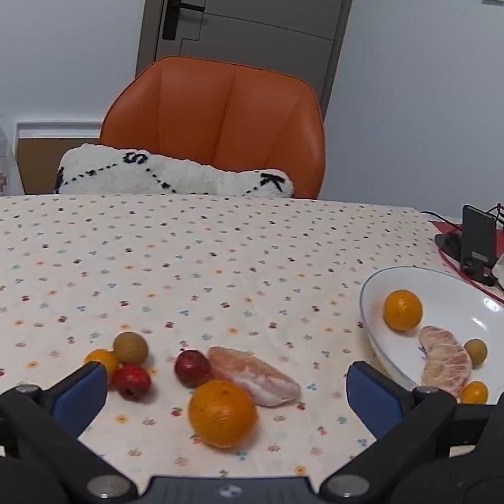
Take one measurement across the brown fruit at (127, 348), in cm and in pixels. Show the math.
Real span ≈ 2.5 cm
Endpoints: (112, 348), (148, 348)
Span in the image = 148 - 112 = 36 px
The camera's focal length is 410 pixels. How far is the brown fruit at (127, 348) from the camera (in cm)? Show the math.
Depth = focal length * real span / span in the image = 410 * 2.5 / 36 = 28.5 cm
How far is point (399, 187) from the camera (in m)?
1.364
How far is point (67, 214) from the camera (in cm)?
45.7
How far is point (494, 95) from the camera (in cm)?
91.1
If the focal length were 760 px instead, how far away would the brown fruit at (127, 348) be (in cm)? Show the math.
Depth = focal length * real span / span in the image = 760 * 2.5 / 36 = 52.8 cm
